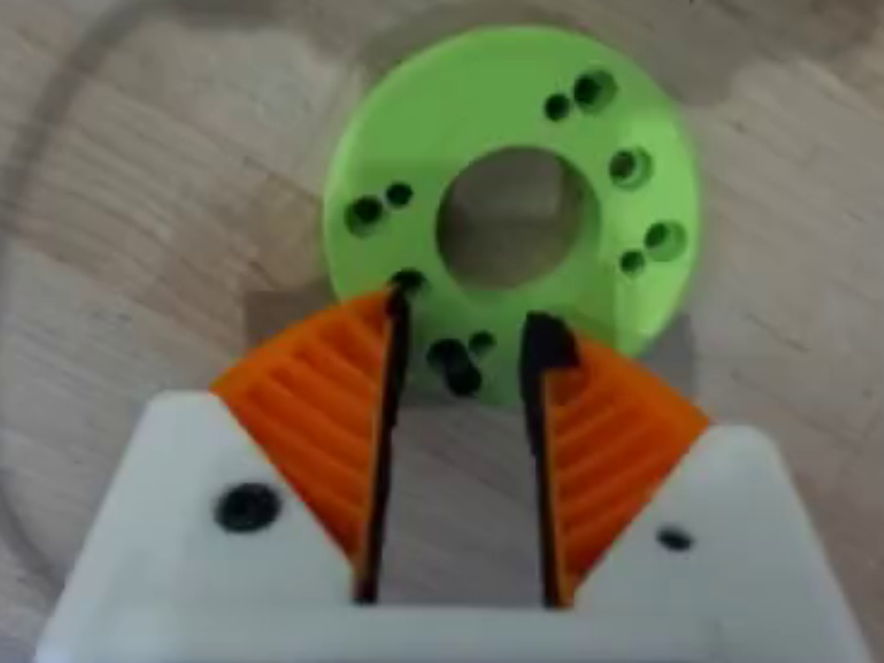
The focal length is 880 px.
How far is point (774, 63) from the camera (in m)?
0.212
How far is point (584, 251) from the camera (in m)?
0.209
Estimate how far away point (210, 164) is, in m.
0.208
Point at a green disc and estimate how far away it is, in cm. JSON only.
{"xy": [498, 85], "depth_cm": 19.1}
